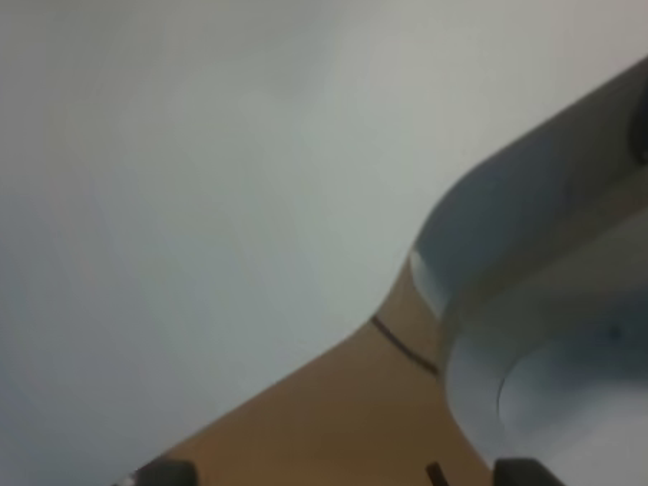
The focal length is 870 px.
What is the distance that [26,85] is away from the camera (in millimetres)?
232

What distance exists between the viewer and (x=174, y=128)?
0.775 ft

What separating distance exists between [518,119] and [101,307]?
0.13 m

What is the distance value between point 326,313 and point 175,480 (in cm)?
14.6

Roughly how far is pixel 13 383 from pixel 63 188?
0.218ft

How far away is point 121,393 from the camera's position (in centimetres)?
26.7

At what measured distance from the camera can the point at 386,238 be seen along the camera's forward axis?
0.25 m

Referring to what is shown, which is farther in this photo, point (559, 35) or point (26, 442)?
point (26, 442)

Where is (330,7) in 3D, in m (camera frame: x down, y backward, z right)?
(-0.060, -0.224, 0.002)

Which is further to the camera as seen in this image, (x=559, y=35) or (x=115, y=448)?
(x=115, y=448)

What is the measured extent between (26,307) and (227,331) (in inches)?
2.32

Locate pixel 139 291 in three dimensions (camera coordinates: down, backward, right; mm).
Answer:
(14, -254, -54)

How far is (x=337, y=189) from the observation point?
0.24 meters

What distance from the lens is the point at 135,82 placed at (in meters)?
0.23

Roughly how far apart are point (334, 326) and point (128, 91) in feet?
0.29

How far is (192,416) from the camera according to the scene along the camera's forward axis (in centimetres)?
26.8

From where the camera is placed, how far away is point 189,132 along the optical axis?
0.24 m

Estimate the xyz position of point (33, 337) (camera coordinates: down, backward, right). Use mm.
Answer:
(28, -260, -86)

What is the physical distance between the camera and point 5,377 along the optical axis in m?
0.27

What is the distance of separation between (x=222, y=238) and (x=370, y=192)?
0.04 meters
